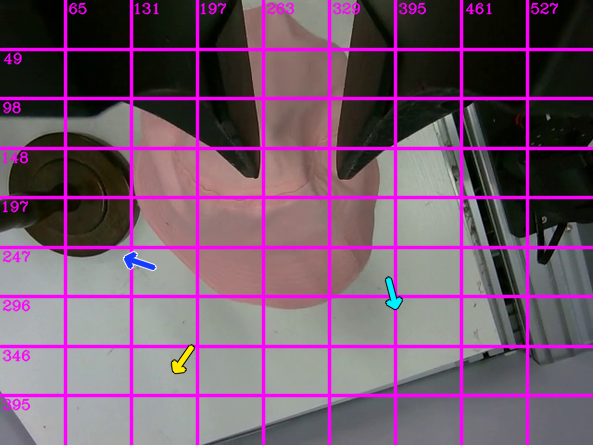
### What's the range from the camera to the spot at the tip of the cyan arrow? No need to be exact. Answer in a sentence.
The photo places the spot at the tip of the cyan arrow at a depth of 0.49 meters.

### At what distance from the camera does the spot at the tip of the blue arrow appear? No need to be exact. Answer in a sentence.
Along the camera's viewing axis, the spot at the tip of the blue arrow is 0.48 meters out.

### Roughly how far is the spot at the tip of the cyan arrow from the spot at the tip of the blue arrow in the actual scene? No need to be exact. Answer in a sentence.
Going straight from the spot at the tip of the cyan arrow to the spot at the tip of the blue arrow covers 0.36 meters.

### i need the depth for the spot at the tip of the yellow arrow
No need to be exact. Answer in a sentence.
From the lens, the spot at the tip of the yellow arrow is about 0.52 meters away.

